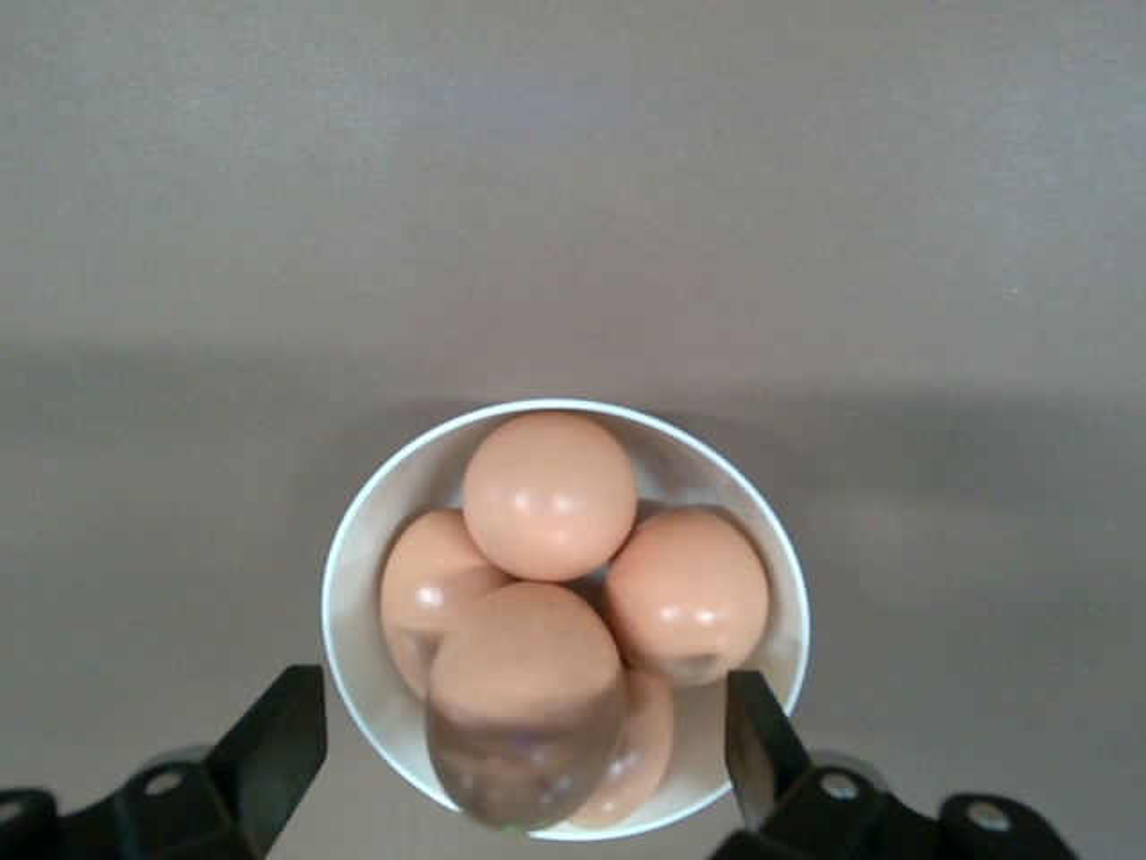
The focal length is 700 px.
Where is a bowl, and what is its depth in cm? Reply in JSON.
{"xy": [677, 466], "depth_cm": 17.9}
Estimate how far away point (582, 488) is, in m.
0.158
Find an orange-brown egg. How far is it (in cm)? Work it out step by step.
Location: (527, 681)
Edge pixels: (427, 706), (624, 706)
Size in pixels = 624 - 427 = 197 px
Actual size ≈ 4.2 cm
Distance = focal length * actual size / size in pixels = 700 * 4.2 / 197 = 14.9 cm
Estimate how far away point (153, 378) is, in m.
0.207
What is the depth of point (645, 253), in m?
0.189
